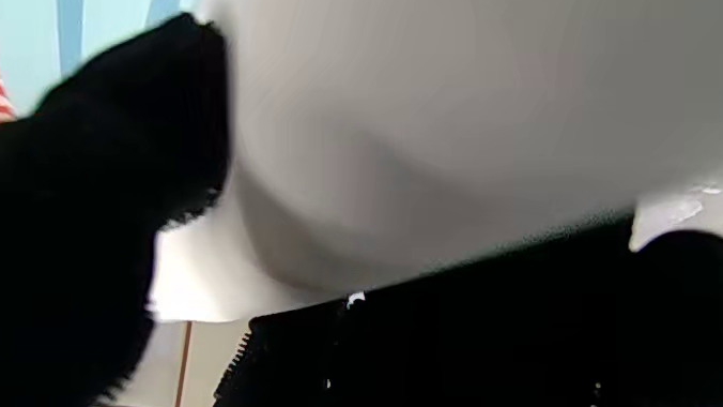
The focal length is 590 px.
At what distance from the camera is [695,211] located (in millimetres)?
254

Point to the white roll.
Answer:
(513, 42)

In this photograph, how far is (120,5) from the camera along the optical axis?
0.426 ft

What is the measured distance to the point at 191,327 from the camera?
47.1 cm

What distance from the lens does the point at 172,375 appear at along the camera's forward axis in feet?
1.487

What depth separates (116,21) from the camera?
0.136 m

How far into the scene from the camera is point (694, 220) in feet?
0.869

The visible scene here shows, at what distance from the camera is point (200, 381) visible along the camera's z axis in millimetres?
459

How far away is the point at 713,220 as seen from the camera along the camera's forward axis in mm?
264
